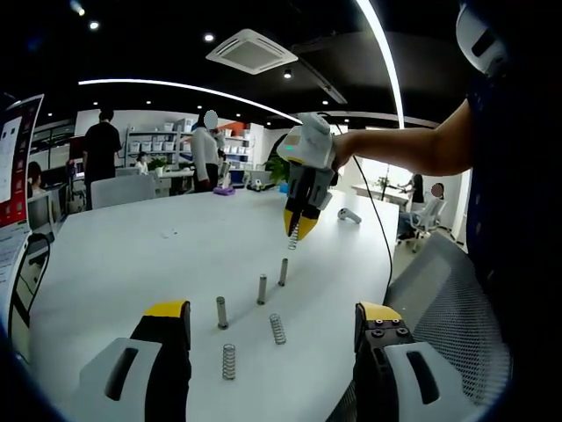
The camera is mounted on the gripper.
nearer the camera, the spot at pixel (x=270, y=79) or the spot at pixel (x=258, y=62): spot at pixel (x=258, y=62)
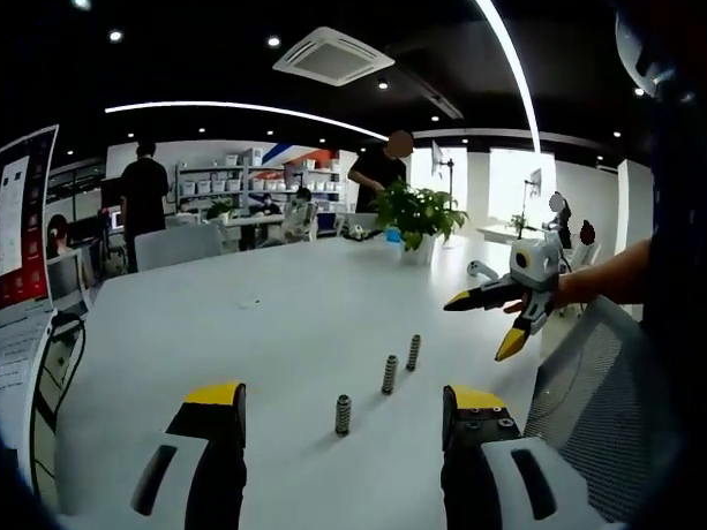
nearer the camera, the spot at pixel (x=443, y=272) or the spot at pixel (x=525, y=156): spot at pixel (x=443, y=272)
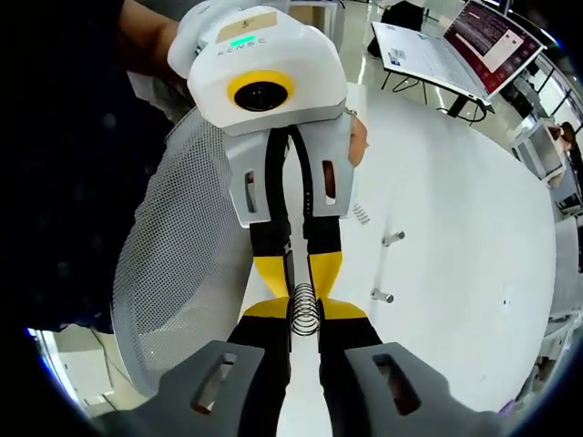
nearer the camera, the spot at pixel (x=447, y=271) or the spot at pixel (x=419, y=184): spot at pixel (x=447, y=271)
